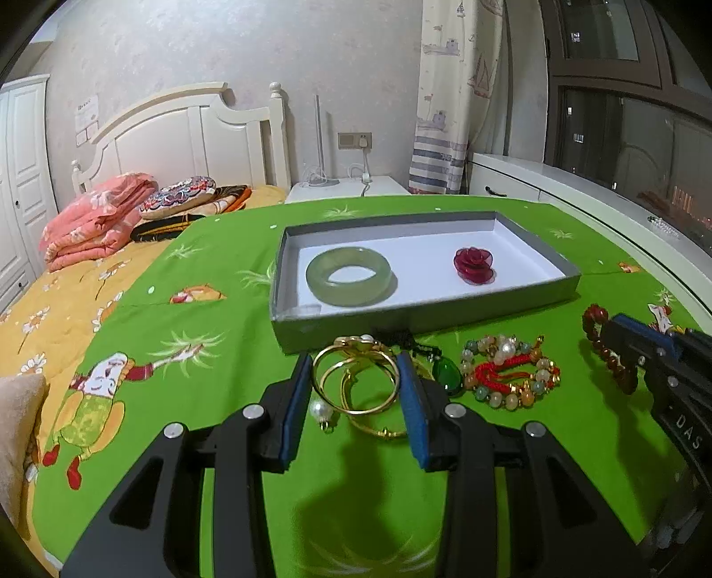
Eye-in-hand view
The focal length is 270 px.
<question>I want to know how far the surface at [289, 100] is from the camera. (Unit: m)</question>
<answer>1.101 metres</answer>
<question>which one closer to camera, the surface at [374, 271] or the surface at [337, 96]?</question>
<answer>the surface at [374, 271]</answer>
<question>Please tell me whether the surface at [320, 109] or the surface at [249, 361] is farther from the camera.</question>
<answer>the surface at [320, 109]</answer>
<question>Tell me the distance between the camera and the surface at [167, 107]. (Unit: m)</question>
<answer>0.946 metres</answer>
